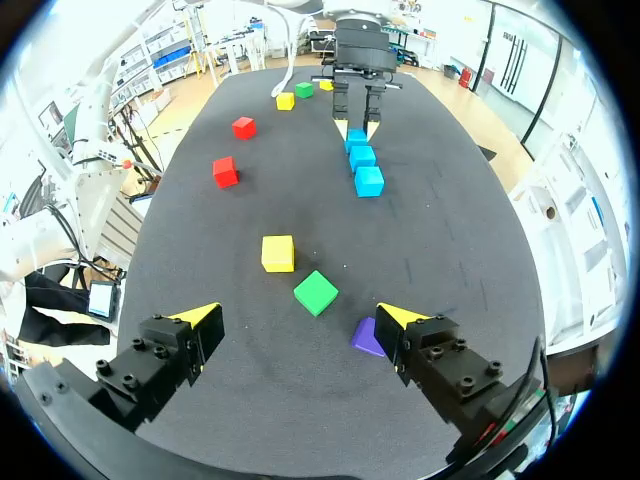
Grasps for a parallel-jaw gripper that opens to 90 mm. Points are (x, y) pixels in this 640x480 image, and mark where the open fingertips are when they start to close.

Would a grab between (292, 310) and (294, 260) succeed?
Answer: No

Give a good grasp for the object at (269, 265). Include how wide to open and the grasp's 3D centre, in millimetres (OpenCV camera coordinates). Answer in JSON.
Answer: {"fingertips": [[258, 258], [303, 257]], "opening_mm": 51, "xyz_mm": [-28, 27, 229]}

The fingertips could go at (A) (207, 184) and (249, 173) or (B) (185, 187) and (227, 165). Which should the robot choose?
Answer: A

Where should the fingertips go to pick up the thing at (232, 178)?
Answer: [[211, 180], [244, 170]]

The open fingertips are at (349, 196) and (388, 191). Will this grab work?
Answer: Yes

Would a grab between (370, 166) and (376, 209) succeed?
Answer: No

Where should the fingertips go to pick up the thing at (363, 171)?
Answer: [[346, 194], [386, 179]]

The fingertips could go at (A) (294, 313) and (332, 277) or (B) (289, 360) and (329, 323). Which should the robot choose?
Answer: A

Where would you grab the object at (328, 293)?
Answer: [[296, 314], [333, 279]]

